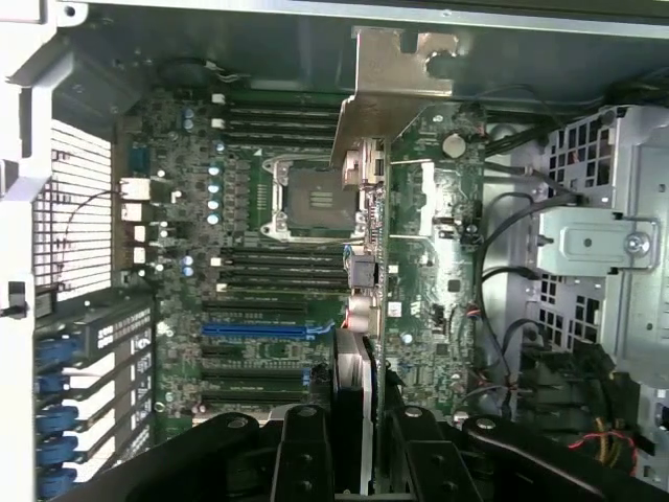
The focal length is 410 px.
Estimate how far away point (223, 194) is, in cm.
35.4
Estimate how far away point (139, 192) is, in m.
0.323
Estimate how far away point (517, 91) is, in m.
0.332
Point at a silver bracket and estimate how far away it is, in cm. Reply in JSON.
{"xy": [583, 241], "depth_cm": 28.9}
